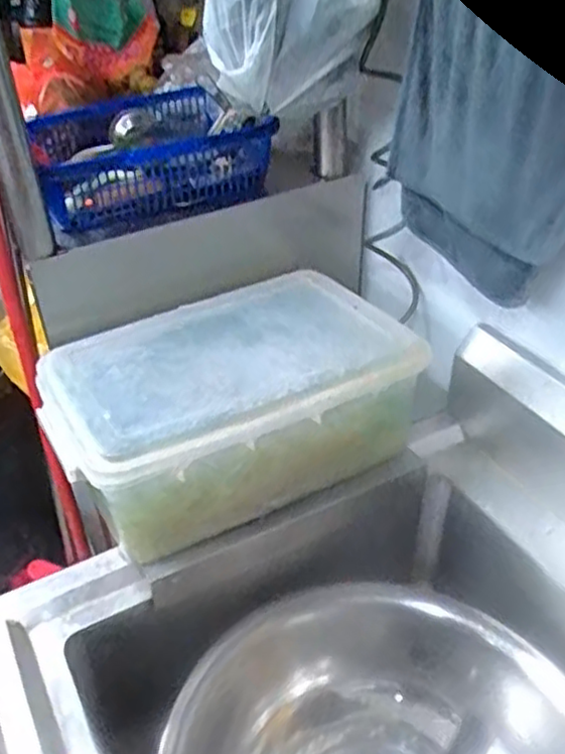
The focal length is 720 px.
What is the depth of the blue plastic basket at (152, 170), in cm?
103.9
